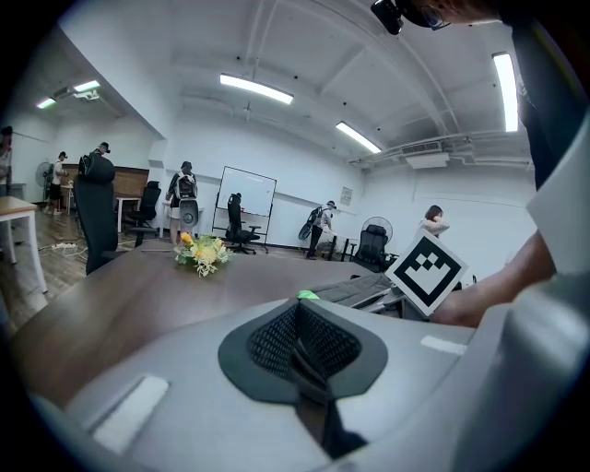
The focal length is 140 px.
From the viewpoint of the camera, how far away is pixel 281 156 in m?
3.191

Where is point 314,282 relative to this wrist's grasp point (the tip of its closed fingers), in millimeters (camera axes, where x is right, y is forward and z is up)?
(60, 406, -142)

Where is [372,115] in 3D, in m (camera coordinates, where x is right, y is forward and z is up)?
(1.528, 2.107, 2.351)

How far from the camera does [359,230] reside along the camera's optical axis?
4.215 meters

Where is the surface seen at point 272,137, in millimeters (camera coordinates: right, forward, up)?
(-606, 3008, 2316)

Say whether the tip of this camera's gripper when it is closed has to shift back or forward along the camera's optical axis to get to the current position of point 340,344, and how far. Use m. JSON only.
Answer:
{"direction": "back", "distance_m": 0.036}

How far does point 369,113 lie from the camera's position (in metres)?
2.096

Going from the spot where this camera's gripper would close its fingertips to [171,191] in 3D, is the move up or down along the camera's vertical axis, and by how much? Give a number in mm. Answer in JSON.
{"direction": "up", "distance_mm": 697}

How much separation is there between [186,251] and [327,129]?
3.703m

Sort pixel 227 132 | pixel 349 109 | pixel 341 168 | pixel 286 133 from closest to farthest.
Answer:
pixel 349 109, pixel 227 132, pixel 286 133, pixel 341 168

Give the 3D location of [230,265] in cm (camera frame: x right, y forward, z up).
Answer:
(-25.6, 49.3, -12.6)

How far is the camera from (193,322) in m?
0.203

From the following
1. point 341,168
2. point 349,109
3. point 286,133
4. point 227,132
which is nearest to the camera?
point 349,109

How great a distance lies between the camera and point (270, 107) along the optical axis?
2337 mm

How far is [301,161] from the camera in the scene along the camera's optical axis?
3.410 m

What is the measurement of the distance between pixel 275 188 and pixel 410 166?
3.575 meters

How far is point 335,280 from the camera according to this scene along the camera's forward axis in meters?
0.571

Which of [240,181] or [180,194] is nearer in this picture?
[180,194]

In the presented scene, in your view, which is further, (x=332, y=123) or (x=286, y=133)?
(x=286, y=133)

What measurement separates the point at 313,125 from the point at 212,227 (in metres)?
3.274

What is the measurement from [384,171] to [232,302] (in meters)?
4.774

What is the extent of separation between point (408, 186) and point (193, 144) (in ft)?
17.211

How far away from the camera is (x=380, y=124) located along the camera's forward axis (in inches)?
89.53

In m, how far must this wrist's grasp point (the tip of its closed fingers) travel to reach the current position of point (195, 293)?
0.329

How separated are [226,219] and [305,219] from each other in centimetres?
203.4

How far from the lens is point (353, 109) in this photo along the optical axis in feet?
6.876
